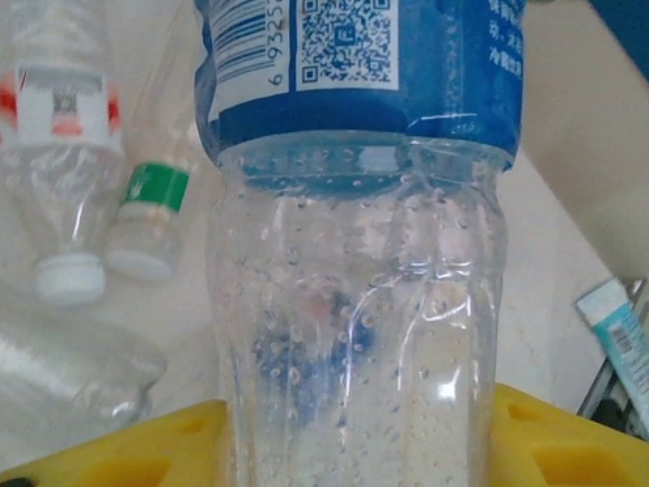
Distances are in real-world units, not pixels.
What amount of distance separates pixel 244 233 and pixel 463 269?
0.031 meters

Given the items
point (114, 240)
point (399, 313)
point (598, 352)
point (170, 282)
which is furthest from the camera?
point (598, 352)

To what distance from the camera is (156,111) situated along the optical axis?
0.313 metres

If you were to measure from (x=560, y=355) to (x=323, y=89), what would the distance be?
1.609 ft

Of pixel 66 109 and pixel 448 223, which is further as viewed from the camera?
pixel 66 109

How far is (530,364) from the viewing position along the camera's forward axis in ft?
1.504

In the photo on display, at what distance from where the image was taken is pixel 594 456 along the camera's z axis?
0.222 feet

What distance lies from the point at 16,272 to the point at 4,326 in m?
0.064

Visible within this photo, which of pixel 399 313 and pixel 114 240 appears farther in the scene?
pixel 114 240

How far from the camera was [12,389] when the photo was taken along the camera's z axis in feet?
0.737

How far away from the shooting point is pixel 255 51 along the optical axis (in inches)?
2.78

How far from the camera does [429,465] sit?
0.214 ft

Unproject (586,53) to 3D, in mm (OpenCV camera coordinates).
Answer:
(295, -214, 559)

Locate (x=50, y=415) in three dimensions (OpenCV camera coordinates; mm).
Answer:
(-120, 75, 230)

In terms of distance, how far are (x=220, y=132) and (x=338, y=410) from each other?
0.042 meters

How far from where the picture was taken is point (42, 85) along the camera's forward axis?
0.874 ft

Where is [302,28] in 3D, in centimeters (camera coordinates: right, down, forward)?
(-0.3, -2.9, 6.8)

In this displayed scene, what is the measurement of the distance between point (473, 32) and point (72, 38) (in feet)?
0.928

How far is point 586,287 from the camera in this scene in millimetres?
548

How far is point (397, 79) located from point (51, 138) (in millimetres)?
245

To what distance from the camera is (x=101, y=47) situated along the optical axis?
29.8 centimetres

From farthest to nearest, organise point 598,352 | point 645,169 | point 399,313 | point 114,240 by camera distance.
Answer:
point 645,169 > point 598,352 > point 114,240 > point 399,313

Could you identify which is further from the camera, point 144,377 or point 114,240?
point 114,240
